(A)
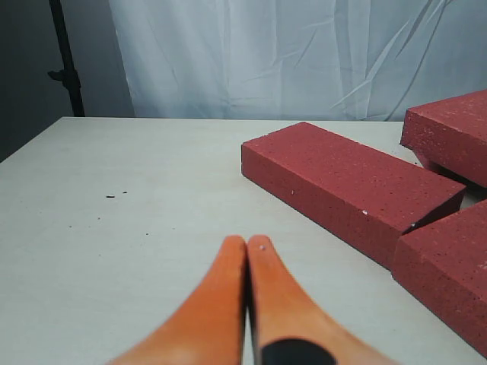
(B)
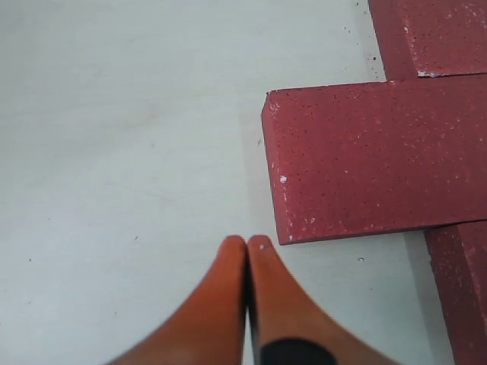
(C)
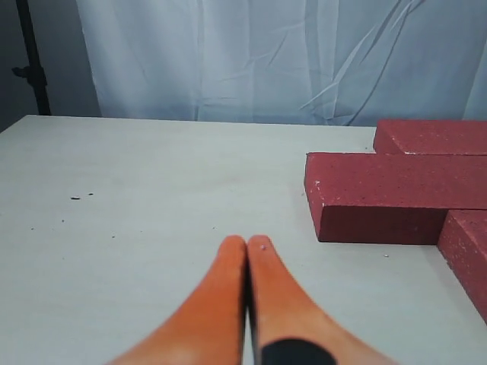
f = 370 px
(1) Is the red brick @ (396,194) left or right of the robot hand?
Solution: right
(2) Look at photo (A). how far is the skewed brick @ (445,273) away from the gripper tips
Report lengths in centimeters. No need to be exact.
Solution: approx. 25 centimetres
